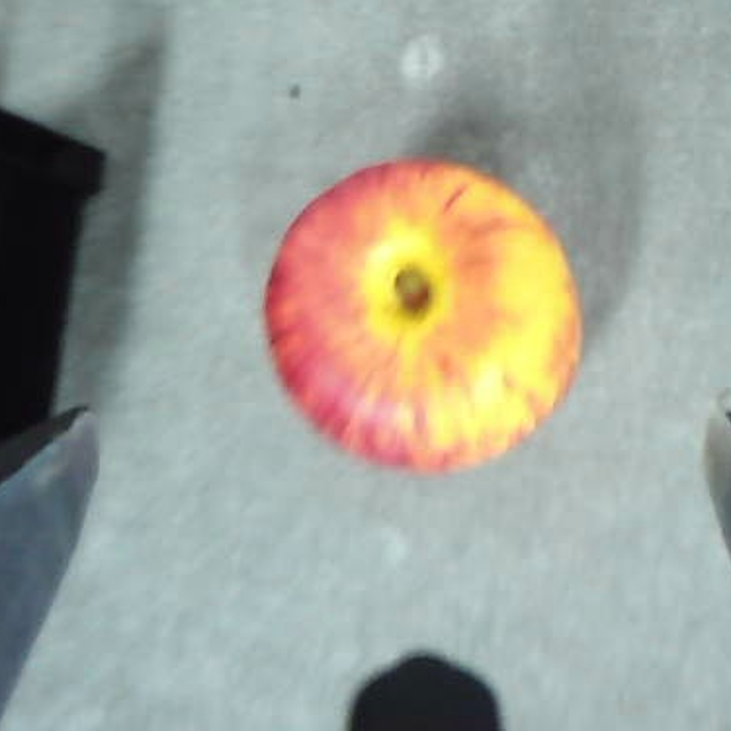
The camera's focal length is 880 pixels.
For this image, determine the depth of the apple at (x=425, y=315). [millimetres] 178 millimeters
lateral offset of the apple at (x=425, y=315) from the gripper fingers? [millimetres] 3 millimeters to the right
